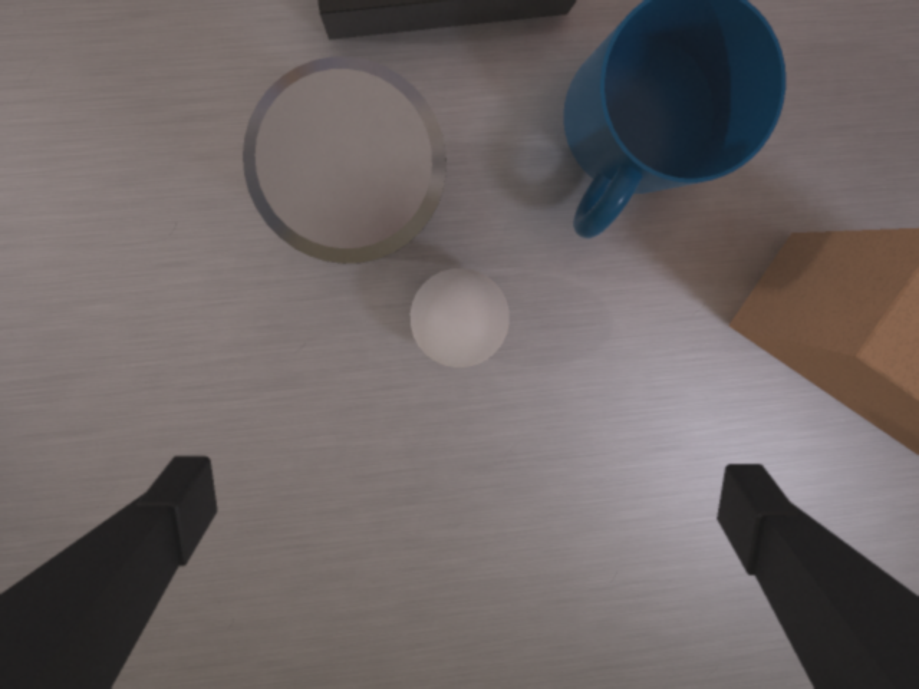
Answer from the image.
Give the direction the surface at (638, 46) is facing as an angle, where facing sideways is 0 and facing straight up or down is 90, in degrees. 90
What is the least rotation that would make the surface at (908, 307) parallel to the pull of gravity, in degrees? 90
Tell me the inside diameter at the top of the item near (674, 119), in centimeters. 6.7
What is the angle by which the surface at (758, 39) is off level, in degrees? 90
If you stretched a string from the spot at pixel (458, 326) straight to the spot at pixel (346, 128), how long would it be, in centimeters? 11.6
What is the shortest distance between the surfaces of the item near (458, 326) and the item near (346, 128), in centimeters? 1.7
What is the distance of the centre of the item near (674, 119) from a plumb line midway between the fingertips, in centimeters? 14.5
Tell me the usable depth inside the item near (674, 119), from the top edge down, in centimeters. 5.6
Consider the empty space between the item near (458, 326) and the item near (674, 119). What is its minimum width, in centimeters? 3.9
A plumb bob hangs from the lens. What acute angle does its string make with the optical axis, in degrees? 9
